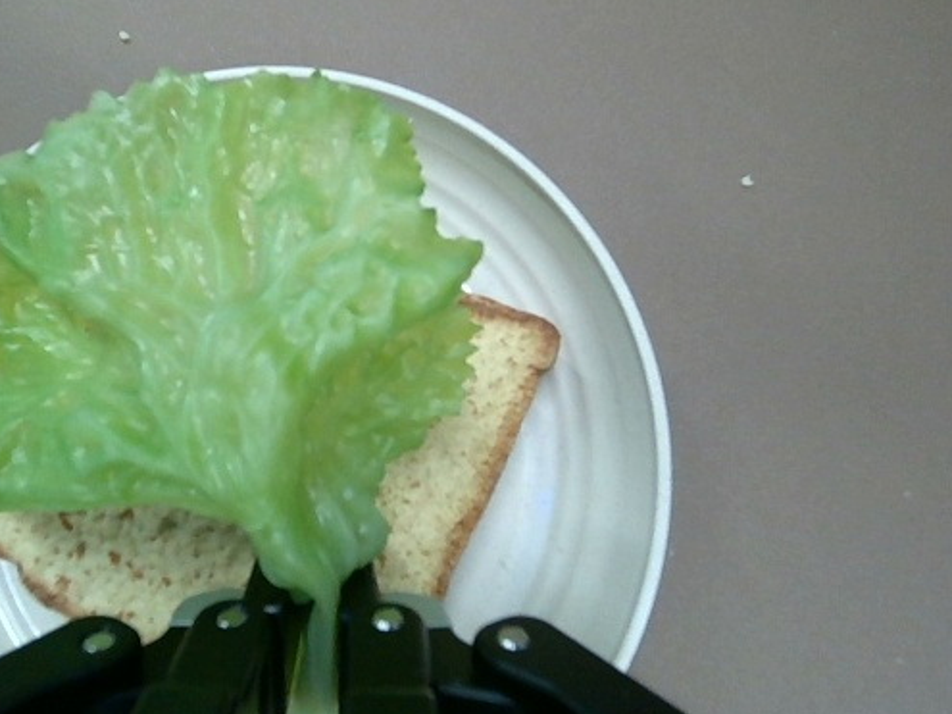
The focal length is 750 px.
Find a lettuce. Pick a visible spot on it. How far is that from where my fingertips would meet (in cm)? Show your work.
Where the fingertips would meet: at (324, 566), depth ≈ 16.4 cm
Lettuce: at (208, 320), depth ≈ 12.0 cm
Forward = object depth - fingertip depth = 12.0 - 16.4 = -4.4 cm
Right of the fingertips ≈ -1.6 cm
Down from the fingertips ≈ -5.6 cm
Straight-line distance = √(forward² + right² + down²) = √((-4.4)² + (-1.6)² + (-5.6)²) = 7.3 cm
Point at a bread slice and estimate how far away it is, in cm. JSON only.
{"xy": [127, 562], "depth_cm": 17.6}
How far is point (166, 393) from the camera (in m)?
0.120
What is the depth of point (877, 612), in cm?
19.1
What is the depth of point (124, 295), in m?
0.120
